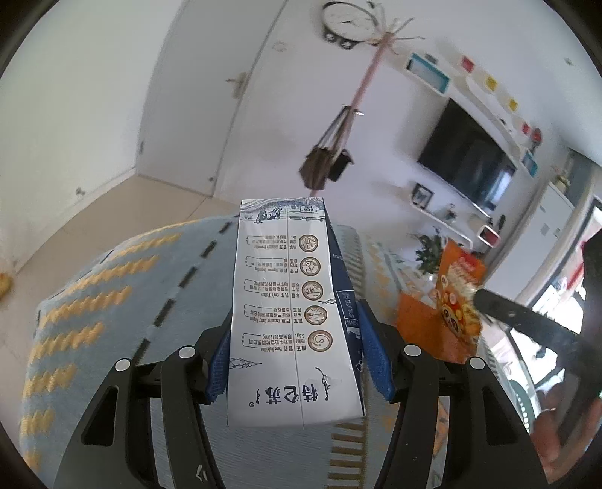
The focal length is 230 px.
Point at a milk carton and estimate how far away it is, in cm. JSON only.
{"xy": [289, 313], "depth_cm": 10.1}
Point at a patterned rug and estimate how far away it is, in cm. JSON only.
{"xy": [113, 301], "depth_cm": 12.4}
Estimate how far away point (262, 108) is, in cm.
134.6
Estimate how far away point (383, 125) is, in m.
1.386
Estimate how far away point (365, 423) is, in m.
0.125
